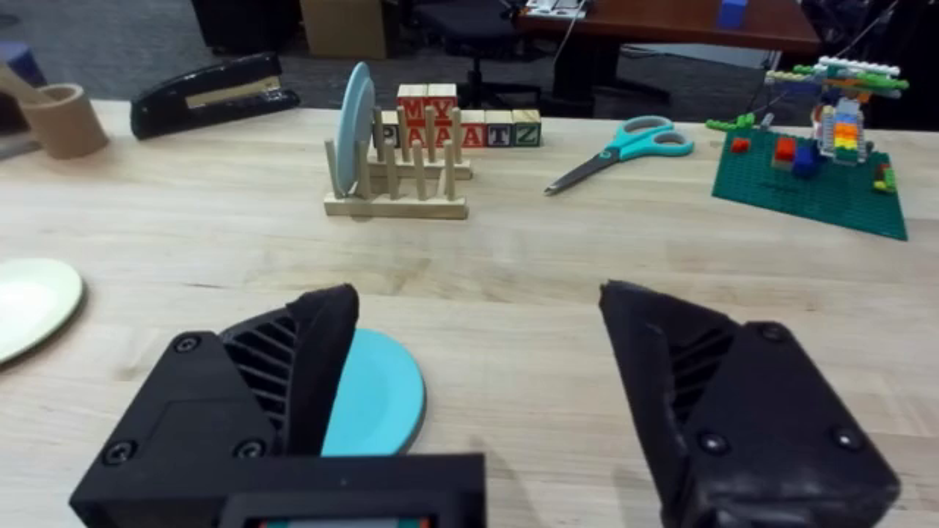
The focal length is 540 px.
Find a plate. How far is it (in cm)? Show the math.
Location: (360, 88)
Endpoints: (345, 192), (364, 63)
Size in the image = sqrt((364 - 345)**2 + (192 - 63)**2) = 130 px
Physical size ~ 10.9 cm
Depth = focal length * physical size / size in the image = 540 * 10.9 / 130 = 45.3 cm
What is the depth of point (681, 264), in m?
0.435
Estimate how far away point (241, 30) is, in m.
2.909
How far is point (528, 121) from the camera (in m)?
0.564
